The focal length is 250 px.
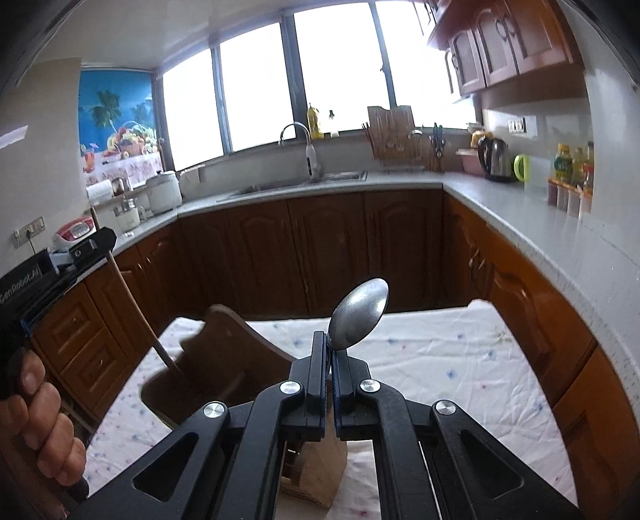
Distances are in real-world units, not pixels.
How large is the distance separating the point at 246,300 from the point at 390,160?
106.7 centimetres

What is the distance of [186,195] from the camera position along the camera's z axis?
5.196ft

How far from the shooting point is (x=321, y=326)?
356 mm

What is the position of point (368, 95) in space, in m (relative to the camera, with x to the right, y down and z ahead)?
(0.272, -1.107, 1.214)

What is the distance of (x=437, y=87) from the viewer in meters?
1.095

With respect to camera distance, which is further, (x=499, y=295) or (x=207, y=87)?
(x=207, y=87)

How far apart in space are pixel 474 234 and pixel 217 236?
43.20 inches

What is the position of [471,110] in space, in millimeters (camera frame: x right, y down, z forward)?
(945, -1050, 1112)

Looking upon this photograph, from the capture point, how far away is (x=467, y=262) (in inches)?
25.87

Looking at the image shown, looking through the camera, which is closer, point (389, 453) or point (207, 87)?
point (389, 453)

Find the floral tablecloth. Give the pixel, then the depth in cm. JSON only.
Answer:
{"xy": [440, 360], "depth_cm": 26.4}

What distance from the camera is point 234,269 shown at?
1204 mm

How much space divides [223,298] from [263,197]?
2.086 feet

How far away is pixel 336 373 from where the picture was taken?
0.299ft

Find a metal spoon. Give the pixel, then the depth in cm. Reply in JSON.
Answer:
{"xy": [360, 312], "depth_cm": 10.0}

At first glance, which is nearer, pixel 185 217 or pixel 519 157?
pixel 519 157

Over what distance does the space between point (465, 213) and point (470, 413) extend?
2.051 feet

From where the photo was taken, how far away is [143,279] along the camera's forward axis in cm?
91.4

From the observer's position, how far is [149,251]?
953 mm
